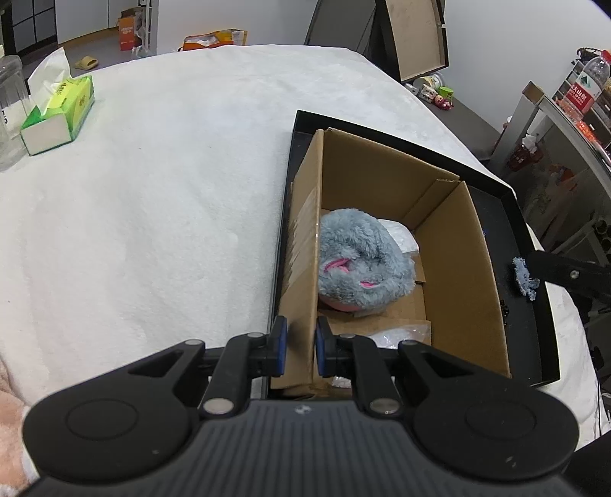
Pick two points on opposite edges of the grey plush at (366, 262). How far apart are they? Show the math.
Actual span ≈ 7.0 cm
Edge pixels: (365, 309), (369, 215)
Span in pixels = sqrt((369 - 365)^2 + (309 - 215)^2) = 94 px
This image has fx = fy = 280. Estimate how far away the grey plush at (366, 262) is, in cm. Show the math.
Depth = focal length * actual span / span in pixels = 280 * 7.0 / 94 = 20.9 cm
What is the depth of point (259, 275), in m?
0.250
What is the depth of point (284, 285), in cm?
19.3
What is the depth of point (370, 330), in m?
0.231
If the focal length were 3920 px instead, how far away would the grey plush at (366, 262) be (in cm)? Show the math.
Depth = focal length * actual span / span in pixels = 3920 * 7.0 / 94 = 291.9 cm
